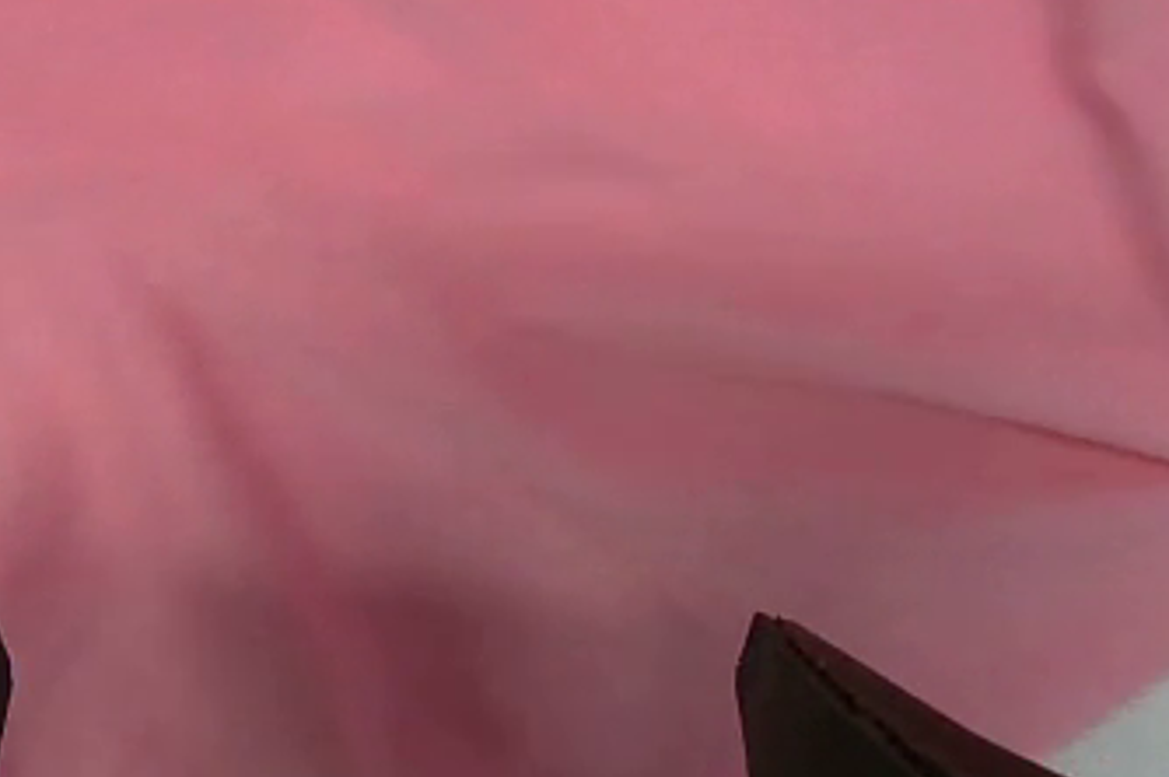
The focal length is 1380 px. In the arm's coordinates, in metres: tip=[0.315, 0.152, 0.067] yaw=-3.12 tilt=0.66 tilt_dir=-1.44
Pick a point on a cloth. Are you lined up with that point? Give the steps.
Cloth: pixel (393, 215)
Where the gripper would land if lowered straight down: (418, 527)
Offset right in the picture ≈ -0.003 m
Offset up in the picture ≈ 0.045 m
Picture right, in the arm's axes = (cos(yaw), sin(yaw)) = (cos(-3.12), sin(-3.12)) = (-1.000, -0.022)
Picture up, in the arm's axes = (-sin(yaw), cos(yaw)) = (0.022, -1.000)
Move = offset right × picture right + offset up × picture up = -0.003 × (-1.000, -0.022) + 0.045 × (0.022, -1.000) = (0.004, -0.045) m
Goal = tip + move = (0.315, 0.152) + (0.004, -0.045) = (0.319, 0.107) m
Distance to move = √(0.004² + (-0.045)²) = 0.045 m
Lined up (within 0.02 m)? 0.045 ≥ 0.02, so no
